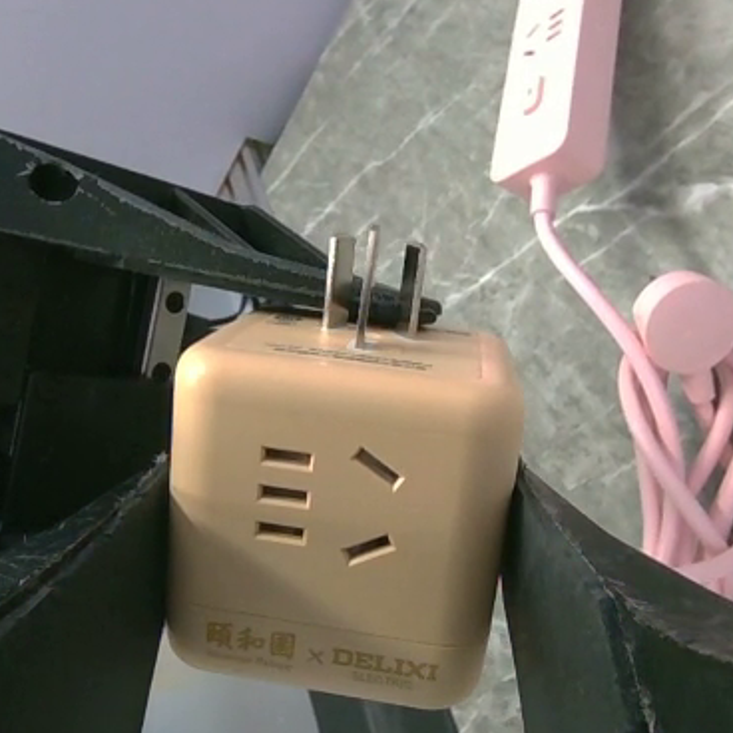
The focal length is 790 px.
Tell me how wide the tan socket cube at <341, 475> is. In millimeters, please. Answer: About 53 millimeters across.
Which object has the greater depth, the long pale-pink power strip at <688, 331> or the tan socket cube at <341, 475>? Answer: Probably the long pale-pink power strip.
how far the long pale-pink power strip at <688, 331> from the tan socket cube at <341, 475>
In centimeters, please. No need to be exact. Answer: Somewhere around 21 centimeters.
